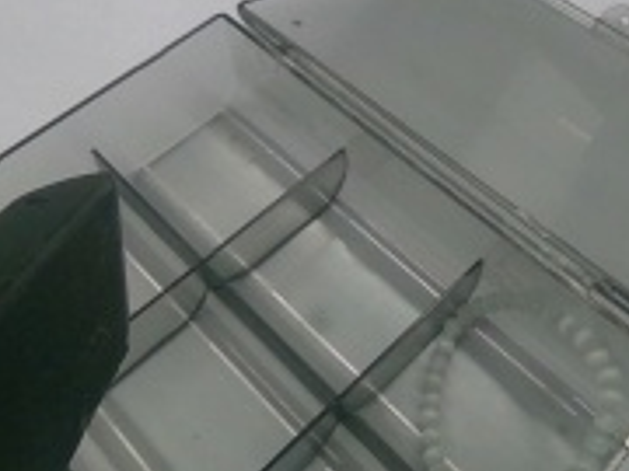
depth of point (567, 430)	21.9 centimeters
measured depth of point (546, 319)	21.7 centimeters
lens-to-point (274, 382) distance	23.5 centimeters
lens-to-point (365, 361) distance	23.6 centimeters
point (365, 361) distance from point (567, 430)	6.1 centimeters
camera-to-point (319, 141) distance	26.3 centimeters
